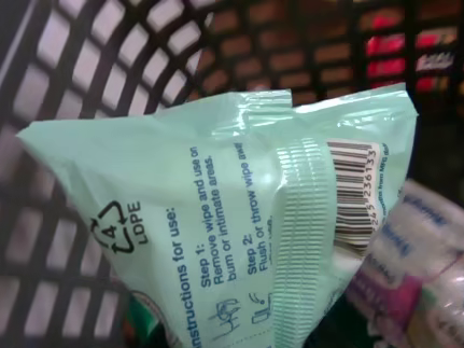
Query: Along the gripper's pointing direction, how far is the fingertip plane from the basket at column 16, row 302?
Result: 6.6 cm.
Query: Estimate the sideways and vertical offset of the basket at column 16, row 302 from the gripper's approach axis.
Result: 12.1 cm left; 5.7 cm down.
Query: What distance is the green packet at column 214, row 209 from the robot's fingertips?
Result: 4.6 cm.
